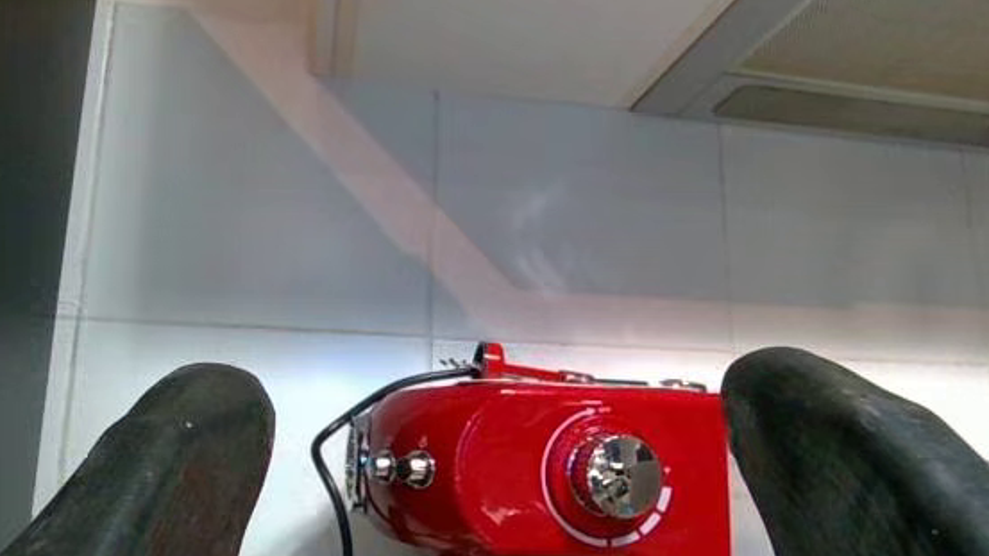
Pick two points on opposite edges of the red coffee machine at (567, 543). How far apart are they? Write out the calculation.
Real span ≈ 18.0 cm
Edge pixels: (410, 543), (730, 543)
Apparent span = 730 − 410 = 320 px
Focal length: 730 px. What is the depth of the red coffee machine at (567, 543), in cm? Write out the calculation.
Depth = focal length × real span / apparent span = 730 × 18.0 / 320 = 41.1 cm
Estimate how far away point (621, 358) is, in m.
0.689
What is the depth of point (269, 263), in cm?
62.5
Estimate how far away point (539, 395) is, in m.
0.402
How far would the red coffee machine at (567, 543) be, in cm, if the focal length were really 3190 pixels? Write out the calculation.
Depth = focal length × real span / apparent span = 3190 × 18.0 / 320 = 179.4 cm
